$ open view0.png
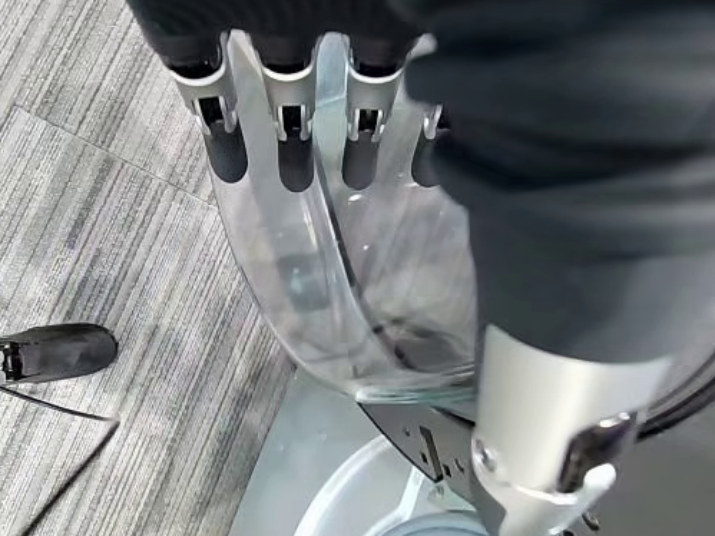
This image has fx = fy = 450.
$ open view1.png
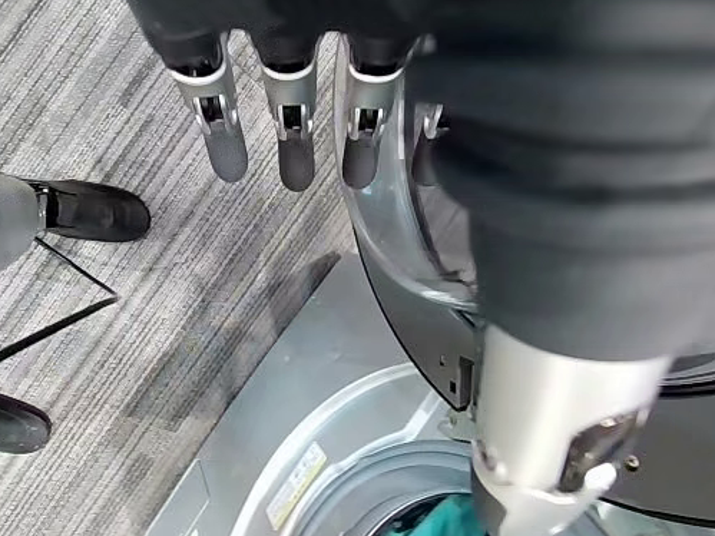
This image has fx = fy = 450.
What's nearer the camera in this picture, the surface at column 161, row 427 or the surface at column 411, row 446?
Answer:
Going with the surface at column 411, row 446.
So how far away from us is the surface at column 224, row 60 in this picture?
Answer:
It's about 120 millimetres away.
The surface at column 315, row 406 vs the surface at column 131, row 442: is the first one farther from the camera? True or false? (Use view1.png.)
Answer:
False.
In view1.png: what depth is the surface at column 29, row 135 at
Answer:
Close to 484 millimetres.
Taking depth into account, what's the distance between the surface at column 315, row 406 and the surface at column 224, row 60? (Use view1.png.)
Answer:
The distance is about 397 millimetres.
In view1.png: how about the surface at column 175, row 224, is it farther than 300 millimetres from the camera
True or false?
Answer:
True.
